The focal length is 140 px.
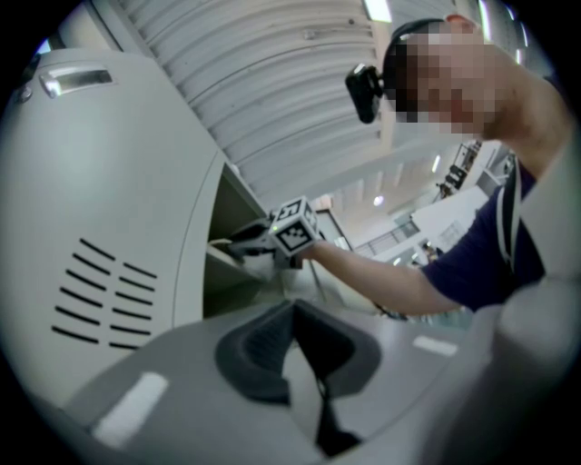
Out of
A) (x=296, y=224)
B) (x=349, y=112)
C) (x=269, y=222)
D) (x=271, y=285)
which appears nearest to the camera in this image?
(x=296, y=224)

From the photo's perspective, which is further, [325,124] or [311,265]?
[325,124]

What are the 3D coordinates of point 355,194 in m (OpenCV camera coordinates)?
(2.614, -1.566, 5.197)

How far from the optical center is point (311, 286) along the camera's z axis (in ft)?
1.185

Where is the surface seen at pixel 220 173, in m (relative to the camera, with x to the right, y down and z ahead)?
(-0.156, -0.132, 0.266)

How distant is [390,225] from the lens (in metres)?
5.709

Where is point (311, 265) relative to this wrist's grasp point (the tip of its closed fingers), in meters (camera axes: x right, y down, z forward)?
(0.052, 0.044, 0.287)

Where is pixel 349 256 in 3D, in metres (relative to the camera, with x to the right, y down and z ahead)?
(0.124, 0.051, 0.280)

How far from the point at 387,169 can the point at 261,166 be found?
159.2cm

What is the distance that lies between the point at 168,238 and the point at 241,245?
0.582ft

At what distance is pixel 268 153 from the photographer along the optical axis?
1.299m

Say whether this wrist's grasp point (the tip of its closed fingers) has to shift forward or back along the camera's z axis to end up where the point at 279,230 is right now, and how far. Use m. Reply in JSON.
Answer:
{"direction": "forward", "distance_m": 0.117}

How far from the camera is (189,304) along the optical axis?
10.1 cm

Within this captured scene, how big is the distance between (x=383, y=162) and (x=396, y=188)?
5.433 m

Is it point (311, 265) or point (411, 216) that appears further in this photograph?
point (411, 216)

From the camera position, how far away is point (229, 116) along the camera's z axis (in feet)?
3.021

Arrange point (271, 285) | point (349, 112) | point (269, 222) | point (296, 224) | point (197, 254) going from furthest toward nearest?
point (349, 112) > point (271, 285) > point (269, 222) > point (296, 224) > point (197, 254)

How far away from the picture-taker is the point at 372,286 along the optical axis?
0.809ft

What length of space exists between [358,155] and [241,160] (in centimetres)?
135.2

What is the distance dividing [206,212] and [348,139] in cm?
177.9

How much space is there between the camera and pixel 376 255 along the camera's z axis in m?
5.708

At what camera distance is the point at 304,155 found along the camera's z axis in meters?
1.415

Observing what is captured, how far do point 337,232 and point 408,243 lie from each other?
23.308ft

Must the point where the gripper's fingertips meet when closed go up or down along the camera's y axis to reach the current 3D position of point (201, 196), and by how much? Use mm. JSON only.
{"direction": "up", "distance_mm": 108}

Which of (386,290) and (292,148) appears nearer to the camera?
(386,290)

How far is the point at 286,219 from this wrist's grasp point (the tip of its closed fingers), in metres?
0.144

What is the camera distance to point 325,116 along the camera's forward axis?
3.643ft
